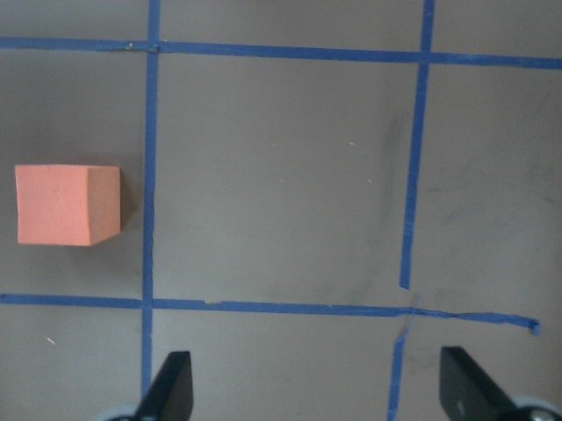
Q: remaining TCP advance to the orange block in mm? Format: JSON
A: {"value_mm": 161}
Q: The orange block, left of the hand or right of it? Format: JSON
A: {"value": "left"}
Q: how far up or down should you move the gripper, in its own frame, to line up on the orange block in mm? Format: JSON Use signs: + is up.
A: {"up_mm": 47}
